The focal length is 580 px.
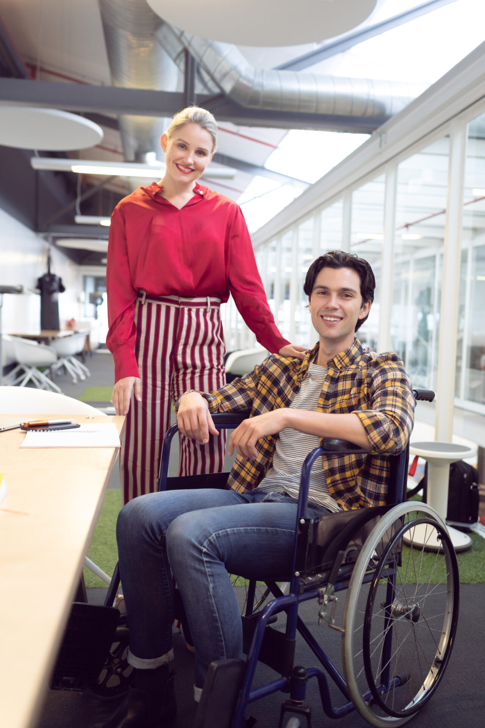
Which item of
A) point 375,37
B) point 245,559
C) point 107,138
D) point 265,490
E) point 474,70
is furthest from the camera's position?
point 107,138

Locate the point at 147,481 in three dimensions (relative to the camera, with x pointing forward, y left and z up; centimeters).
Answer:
(186, 31, -38)

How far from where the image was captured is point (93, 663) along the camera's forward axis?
55.7 inches

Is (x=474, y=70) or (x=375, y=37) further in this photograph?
(x=375, y=37)

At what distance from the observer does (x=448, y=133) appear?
3.97 meters

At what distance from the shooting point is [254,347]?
11891 millimetres

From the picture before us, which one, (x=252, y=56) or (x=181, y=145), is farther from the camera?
(x=252, y=56)

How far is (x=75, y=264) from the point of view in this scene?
65.2 feet

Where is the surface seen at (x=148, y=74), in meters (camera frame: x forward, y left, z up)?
(5.12, 0.83, 2.57)

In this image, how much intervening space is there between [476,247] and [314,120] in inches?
82.3

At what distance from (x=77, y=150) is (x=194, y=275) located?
12589 millimetres

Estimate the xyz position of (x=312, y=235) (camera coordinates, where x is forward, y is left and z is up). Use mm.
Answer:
(8312, -1005, 1859)

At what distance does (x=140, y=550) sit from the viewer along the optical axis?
1.31 metres

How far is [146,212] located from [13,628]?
151 cm

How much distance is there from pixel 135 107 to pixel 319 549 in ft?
15.9

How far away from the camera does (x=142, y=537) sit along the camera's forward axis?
1310 mm

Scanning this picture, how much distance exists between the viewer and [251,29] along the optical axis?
2.71 metres

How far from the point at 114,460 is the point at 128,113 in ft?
15.5

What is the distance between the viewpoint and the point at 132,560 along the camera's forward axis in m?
1.31

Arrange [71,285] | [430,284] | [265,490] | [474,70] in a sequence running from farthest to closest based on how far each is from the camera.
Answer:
[71,285] > [430,284] > [474,70] > [265,490]

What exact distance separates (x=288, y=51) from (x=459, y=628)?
5101mm

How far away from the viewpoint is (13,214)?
10.6 m

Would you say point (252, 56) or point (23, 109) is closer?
point (23, 109)
